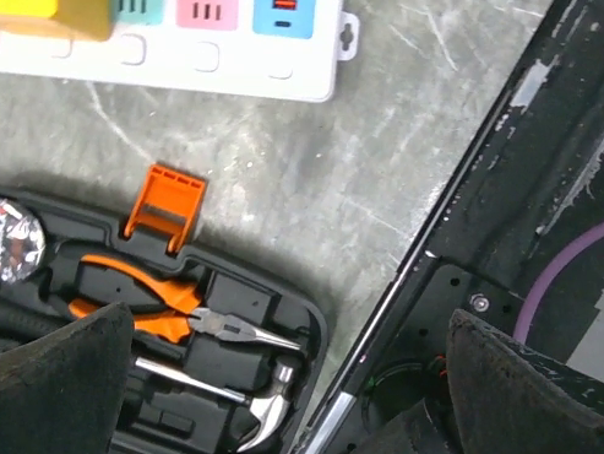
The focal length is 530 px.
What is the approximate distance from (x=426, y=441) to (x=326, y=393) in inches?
5.67

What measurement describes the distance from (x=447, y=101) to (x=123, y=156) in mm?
209

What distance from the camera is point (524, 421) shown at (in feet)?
0.30

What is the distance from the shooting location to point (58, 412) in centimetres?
10.2

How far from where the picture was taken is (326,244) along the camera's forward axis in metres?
0.35

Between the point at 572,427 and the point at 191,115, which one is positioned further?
the point at 191,115

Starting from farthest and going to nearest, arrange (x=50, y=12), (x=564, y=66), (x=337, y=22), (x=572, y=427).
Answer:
(x=564, y=66) → (x=337, y=22) → (x=50, y=12) → (x=572, y=427)

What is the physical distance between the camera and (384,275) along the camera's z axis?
35.4cm

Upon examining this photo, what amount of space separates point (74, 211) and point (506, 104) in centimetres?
27.3

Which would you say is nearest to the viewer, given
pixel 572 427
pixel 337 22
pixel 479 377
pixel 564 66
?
pixel 572 427

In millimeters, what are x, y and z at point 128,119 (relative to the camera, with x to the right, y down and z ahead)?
(-110, -68, 341)

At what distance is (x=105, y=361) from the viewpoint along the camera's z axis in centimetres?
12.5

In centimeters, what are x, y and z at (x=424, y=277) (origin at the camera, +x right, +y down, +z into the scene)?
(8.2, 3.4, 35.0)

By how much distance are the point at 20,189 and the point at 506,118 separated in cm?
30.5

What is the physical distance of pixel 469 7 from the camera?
1.040 feet

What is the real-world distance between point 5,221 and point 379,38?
25.6 centimetres

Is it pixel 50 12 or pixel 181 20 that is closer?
pixel 50 12

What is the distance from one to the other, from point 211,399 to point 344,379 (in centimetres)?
9.4

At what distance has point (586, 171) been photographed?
0.33 metres

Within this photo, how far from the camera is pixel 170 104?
13.29 inches

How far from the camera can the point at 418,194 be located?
1.121 feet

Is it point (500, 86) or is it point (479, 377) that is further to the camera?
point (500, 86)

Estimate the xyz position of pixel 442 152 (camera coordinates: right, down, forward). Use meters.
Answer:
(0.089, -0.046, 0.335)
